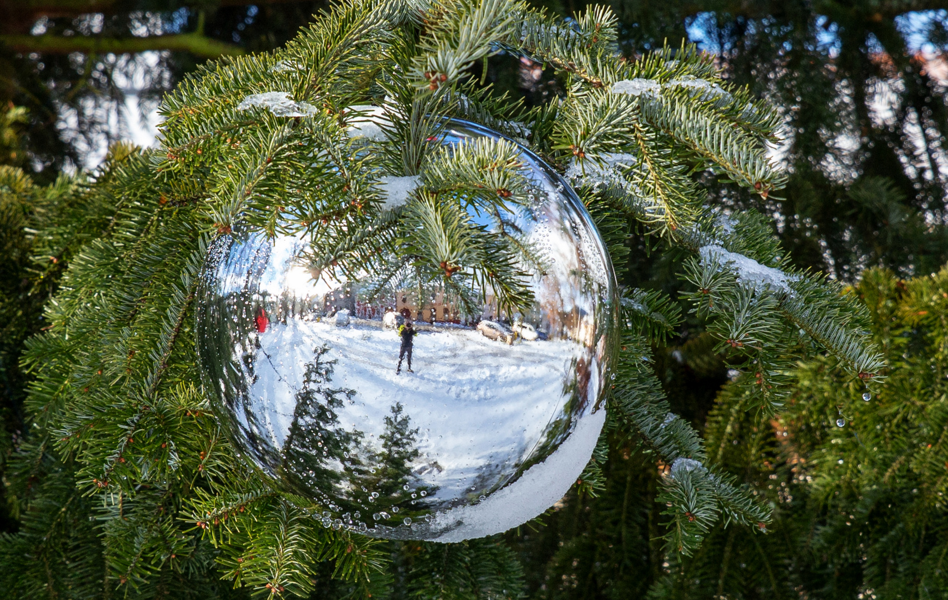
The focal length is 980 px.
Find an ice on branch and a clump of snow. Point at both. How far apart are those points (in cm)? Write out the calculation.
Ice on branch: pixel (748, 269), depth ≈ 53.3 cm
Clump of snow: pixel (525, 489), depth ≈ 46.0 cm
Gap across the image ≈ 16.3 cm
Depth gap = 53.3 - 46.0 = 7.3 cm
Total distance = √(gap across the image² + depth gap²) = √(16.3² + 7.3²) = 17.9 cm
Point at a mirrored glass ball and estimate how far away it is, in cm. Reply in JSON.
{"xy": [415, 376], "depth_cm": 41.1}
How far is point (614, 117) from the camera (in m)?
0.462
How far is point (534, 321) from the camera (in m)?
0.421
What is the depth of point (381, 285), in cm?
40.8
